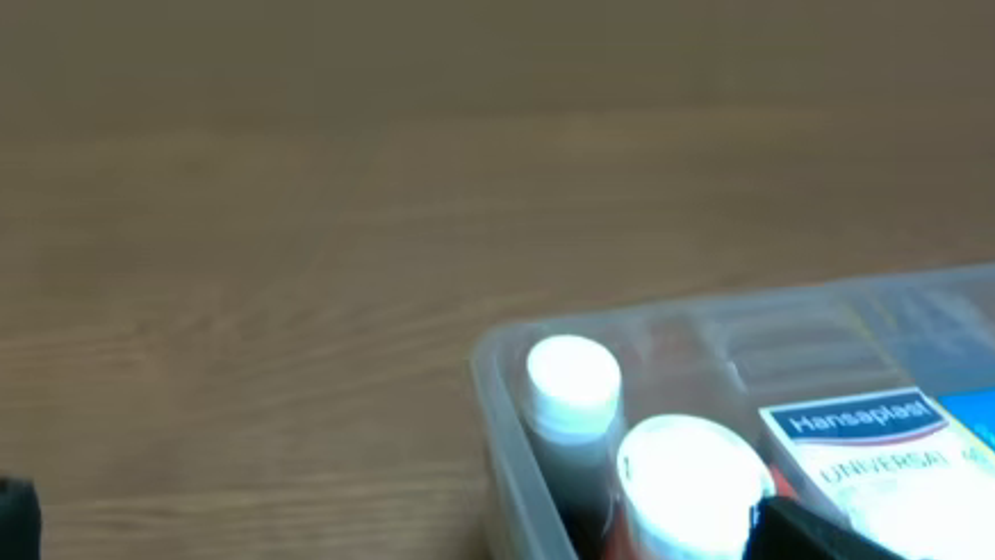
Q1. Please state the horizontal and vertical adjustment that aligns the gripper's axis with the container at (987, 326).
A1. 25.9 centimeters to the right, then 9.3 centimeters down.

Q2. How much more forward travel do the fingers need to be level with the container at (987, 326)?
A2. 20.2 centimeters.

